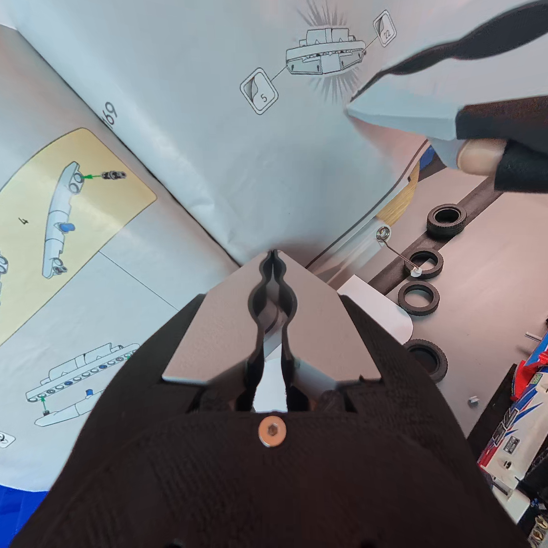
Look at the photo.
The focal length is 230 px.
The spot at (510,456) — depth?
16.5 cm

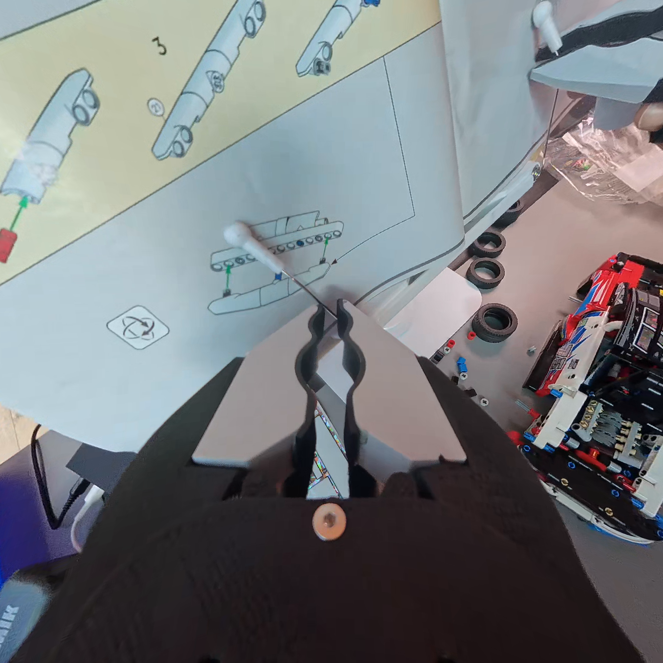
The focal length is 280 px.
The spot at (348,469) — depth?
28.0 cm

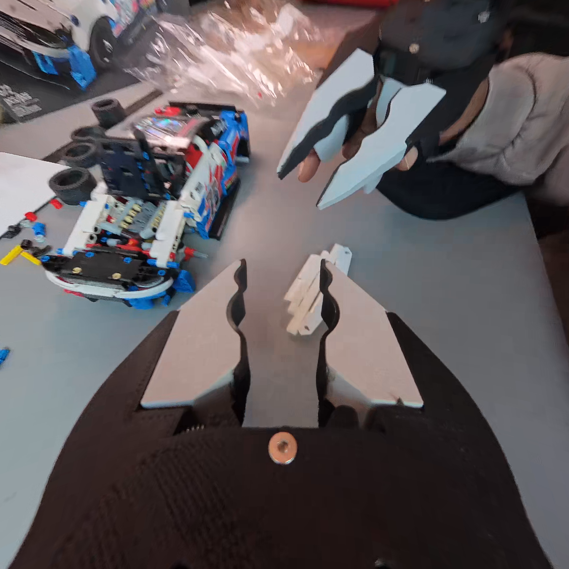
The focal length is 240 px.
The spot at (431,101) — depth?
15.1 cm

